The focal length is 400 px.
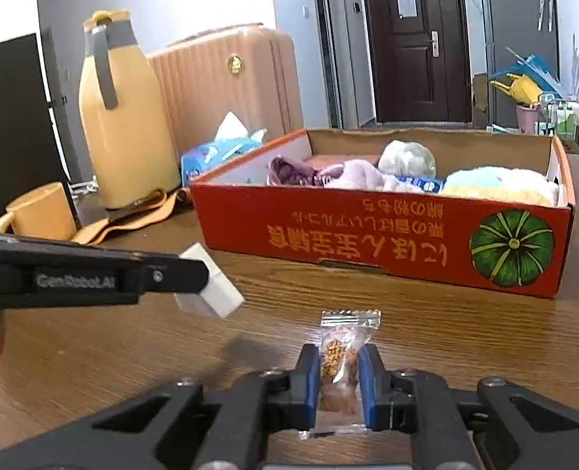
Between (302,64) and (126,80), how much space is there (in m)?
2.854

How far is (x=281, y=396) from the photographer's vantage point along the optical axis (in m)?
0.093

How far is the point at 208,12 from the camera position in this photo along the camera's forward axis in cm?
280.8

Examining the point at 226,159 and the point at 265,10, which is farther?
the point at 265,10

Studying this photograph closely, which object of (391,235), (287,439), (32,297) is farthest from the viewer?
(391,235)

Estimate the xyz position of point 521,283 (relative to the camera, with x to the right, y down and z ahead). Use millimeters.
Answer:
(160, 33, 246)

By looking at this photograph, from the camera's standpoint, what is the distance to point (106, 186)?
1.971ft

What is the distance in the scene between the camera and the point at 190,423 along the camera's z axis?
78 mm

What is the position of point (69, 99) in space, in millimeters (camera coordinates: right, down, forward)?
(-2454, -1505, 3798)

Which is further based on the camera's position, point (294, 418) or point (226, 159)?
point (226, 159)

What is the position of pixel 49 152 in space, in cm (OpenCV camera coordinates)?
(-40.1, -14.0, 57.5)

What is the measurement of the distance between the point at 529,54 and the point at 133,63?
2.856 meters

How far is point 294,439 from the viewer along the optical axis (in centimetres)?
18.4

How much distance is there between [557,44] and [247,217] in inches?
118.33

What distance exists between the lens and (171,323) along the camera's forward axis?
0.299 meters

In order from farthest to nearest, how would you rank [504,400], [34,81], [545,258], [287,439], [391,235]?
1. [34,81]
2. [391,235]
3. [545,258]
4. [287,439]
5. [504,400]

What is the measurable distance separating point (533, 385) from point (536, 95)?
256.4cm

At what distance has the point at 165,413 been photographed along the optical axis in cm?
7.3

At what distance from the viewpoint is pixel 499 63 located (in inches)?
97.98

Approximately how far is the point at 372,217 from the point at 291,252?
0.290ft

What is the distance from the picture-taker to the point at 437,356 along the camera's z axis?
0.712 feet

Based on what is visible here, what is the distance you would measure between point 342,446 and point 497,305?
0.484ft

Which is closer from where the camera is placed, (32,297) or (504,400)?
(504,400)
